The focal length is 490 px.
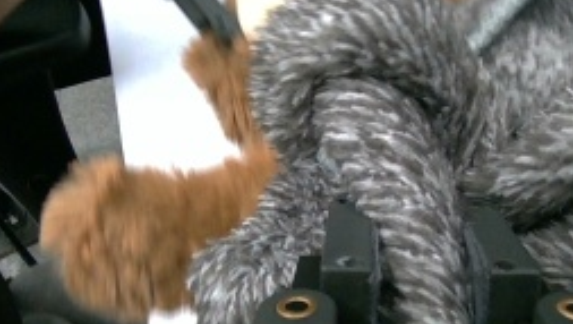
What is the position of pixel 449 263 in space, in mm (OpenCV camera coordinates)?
(28, 17, 80)

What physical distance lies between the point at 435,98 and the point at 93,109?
5.351 ft

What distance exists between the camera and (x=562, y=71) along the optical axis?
0.363 ft

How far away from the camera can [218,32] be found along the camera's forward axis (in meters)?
0.22

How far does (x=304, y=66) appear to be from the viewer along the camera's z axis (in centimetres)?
10.3

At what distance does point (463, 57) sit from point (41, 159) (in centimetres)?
47.8

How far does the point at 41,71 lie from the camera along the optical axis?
423mm

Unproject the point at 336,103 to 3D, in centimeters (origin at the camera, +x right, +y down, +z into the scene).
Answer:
(1.0, -1.2, 9.8)

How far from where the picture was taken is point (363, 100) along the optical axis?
0.10 m

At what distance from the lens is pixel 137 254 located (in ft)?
0.57

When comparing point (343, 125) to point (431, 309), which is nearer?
point (431, 309)

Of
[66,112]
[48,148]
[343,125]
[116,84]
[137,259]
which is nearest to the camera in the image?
[343,125]

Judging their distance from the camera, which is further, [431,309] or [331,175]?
[331,175]

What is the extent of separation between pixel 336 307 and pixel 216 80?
16.9 centimetres

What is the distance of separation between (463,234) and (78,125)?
5.324ft

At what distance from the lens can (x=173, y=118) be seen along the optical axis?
13.90 inches

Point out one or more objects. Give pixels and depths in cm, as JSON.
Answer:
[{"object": "grey knitted garment", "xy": [424, 236], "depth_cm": 8.2}]

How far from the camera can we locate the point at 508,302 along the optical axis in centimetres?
6.9
